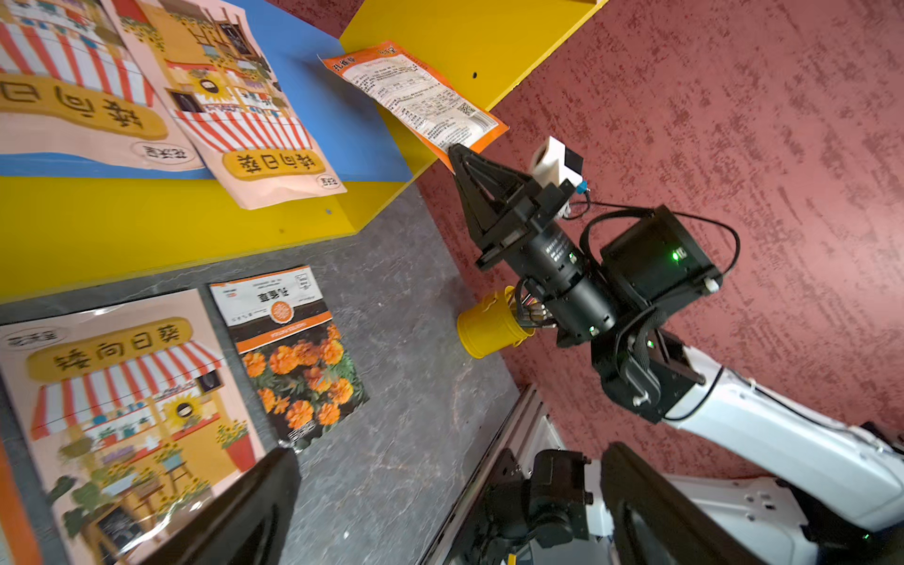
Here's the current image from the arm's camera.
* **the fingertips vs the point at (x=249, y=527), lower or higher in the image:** Higher
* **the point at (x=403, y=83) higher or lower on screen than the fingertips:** Higher
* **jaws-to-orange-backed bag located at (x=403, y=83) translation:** Left 5 cm, then up 11 cm, then forward 31 cm
